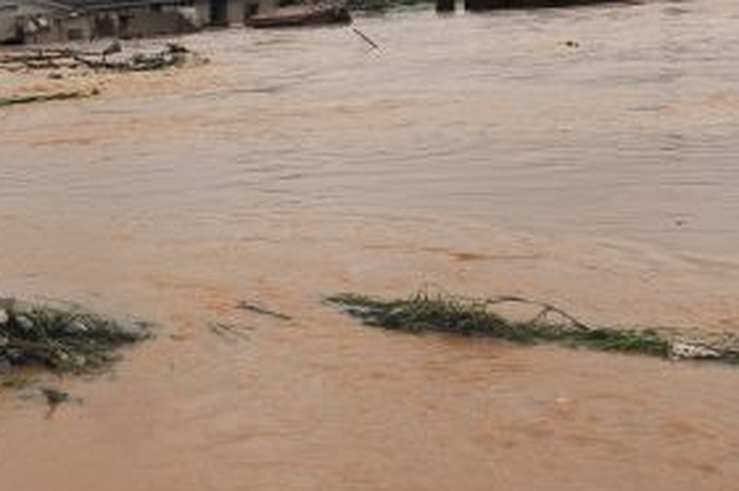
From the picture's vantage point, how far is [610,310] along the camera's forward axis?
814 cm

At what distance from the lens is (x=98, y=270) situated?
953cm

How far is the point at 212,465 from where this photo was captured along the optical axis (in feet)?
18.9

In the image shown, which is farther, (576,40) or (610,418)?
(576,40)

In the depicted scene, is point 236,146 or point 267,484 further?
point 236,146

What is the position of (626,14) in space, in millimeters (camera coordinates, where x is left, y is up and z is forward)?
(-7715, 7027, 39230)

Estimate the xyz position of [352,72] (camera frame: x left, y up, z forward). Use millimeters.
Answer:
(363, 3617, 26446)

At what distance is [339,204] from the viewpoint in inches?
468

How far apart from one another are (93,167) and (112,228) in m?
3.91

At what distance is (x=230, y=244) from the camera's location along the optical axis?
10.3 m

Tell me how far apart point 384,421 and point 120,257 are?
4.29 m

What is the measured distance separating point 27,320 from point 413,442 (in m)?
2.57

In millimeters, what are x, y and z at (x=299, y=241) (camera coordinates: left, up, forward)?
(574, 34, 10338)

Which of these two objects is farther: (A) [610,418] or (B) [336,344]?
(B) [336,344]

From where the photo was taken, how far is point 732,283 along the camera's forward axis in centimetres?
863

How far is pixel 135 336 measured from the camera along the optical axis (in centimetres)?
767

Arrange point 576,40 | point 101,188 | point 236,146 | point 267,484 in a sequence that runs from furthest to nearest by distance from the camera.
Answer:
point 576,40, point 236,146, point 101,188, point 267,484

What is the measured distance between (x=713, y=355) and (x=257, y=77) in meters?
20.0

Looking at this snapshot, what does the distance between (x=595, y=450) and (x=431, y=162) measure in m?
8.42

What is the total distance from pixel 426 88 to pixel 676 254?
525 inches

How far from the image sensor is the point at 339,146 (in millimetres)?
15734

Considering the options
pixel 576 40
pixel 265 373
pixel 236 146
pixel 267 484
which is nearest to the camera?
pixel 267 484

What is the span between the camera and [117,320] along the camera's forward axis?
7.97 m
